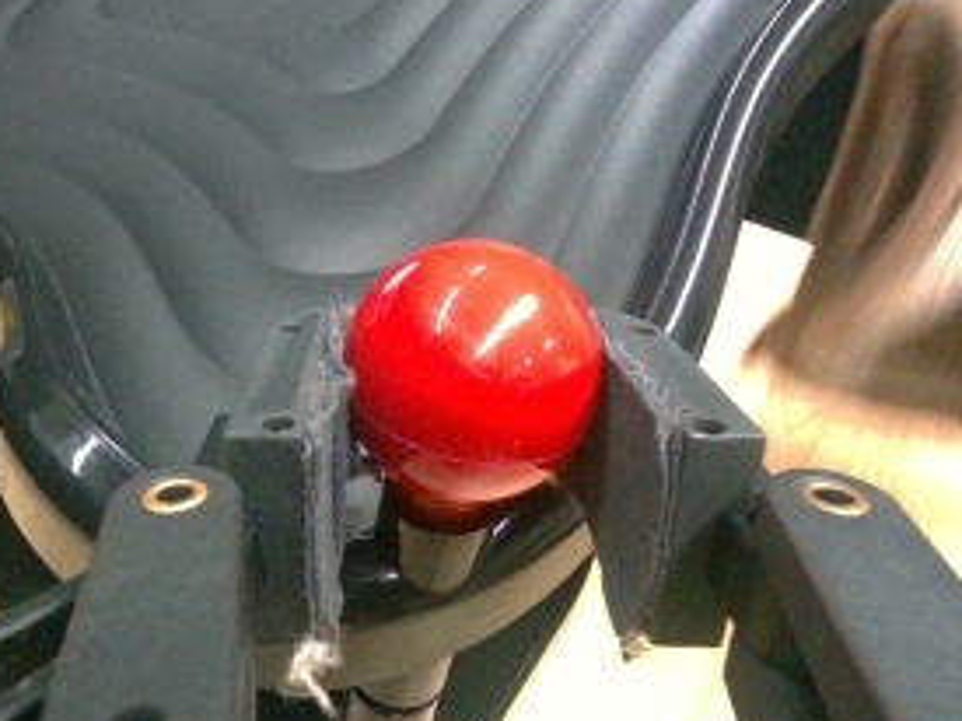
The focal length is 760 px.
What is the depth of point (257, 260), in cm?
17.3
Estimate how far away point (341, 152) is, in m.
0.191
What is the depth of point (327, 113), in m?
0.198
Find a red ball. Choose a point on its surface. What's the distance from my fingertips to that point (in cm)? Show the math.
Where the fingertips would meet: at (453, 401), depth ~ 11.4 cm
Red ball: at (474, 341), depth ~ 8.5 cm
Forward = object depth - fingertip depth = 8.5 - 11.4 = -2.9 cm
Right of the fingertips ~ 0.0 cm
Down from the fingertips ~ -0.9 cm
Straight-line distance = sqrt(forward**2 + right**2 + down**2) = sqrt((-2.9)**2 + 0.0**2 + (-0.9)**2) = 3.0 cm
